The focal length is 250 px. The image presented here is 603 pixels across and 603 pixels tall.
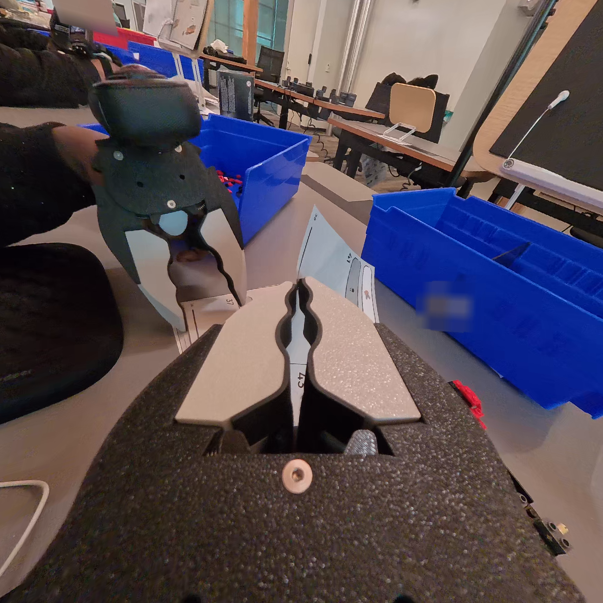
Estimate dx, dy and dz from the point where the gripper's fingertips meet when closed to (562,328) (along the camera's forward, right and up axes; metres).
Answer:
(0.066, 0.217, -0.032)

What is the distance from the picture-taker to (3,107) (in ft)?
1.808

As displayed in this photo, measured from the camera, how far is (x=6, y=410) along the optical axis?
15.6 centimetres

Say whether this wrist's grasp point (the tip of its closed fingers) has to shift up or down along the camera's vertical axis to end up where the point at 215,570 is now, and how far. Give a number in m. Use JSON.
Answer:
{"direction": "down", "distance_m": 0.051}

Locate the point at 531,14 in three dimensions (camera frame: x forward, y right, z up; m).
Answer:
(3.384, 3.073, 3.841)

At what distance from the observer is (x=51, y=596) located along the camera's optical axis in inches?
1.48

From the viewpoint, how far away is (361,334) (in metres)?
0.090

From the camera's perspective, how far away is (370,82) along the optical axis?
15.230 feet

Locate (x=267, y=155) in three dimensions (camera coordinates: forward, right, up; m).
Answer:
(0.496, -0.067, 0.286)

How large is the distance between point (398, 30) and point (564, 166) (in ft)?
18.789

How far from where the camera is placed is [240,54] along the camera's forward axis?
4.903m

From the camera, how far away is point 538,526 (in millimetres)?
166

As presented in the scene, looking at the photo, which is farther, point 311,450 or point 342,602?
point 311,450

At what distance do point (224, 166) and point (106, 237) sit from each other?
418 millimetres

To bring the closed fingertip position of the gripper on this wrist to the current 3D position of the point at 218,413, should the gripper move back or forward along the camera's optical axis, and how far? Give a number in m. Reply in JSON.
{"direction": "back", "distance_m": 0.079}

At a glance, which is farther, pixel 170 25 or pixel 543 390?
pixel 170 25

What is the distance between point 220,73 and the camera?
0.629 meters

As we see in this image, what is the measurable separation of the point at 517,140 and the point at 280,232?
0.369 m

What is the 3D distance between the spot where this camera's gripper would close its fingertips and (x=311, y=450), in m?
0.121

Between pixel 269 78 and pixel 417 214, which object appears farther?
pixel 269 78

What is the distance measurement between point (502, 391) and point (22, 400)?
39.7 centimetres

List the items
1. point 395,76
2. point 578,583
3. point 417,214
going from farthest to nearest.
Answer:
point 395,76, point 417,214, point 578,583

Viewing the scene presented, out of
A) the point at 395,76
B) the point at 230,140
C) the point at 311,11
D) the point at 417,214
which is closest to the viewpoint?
the point at 417,214

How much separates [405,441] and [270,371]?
3.9 centimetres

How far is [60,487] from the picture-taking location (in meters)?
0.142

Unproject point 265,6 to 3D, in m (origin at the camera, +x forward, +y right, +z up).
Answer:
(4.938, -0.696, 5.759)

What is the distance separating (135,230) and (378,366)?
0.201m
